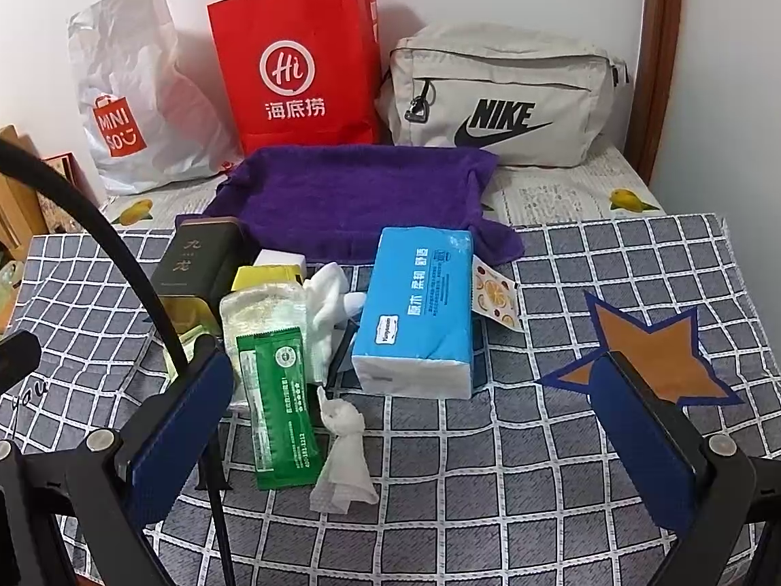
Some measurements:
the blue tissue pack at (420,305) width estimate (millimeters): 86
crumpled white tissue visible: Yes
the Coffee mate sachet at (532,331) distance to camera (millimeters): Not visible
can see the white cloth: Yes
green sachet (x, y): (277,411)
